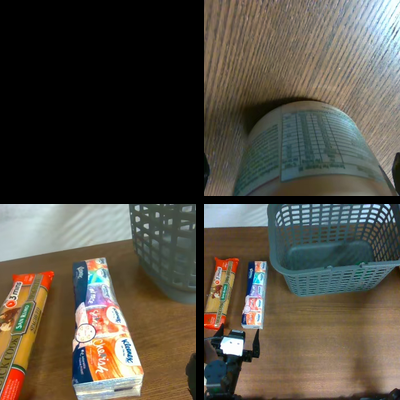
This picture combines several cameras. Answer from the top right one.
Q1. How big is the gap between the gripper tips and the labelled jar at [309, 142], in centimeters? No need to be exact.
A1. about 4cm

